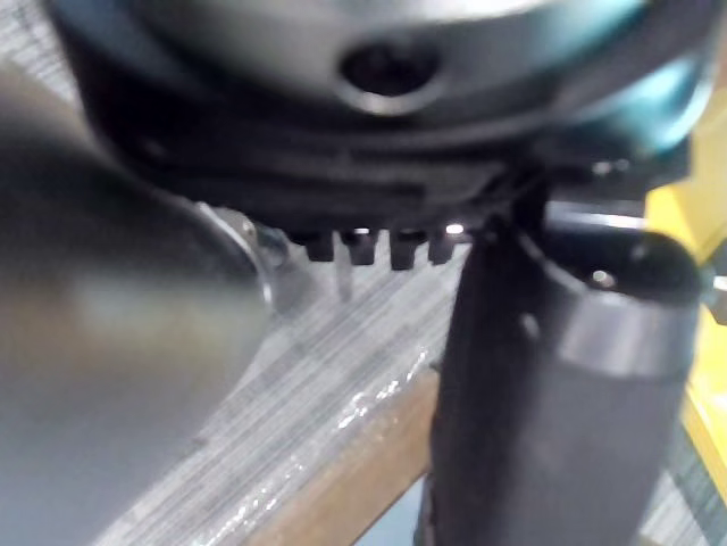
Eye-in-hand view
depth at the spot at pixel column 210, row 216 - 0.114 metres
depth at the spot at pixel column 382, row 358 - 0.693 metres
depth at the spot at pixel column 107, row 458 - 0.077 metres
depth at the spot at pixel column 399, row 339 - 0.695 metres
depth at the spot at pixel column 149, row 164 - 0.053 metres
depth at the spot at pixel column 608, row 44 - 0.041 metres
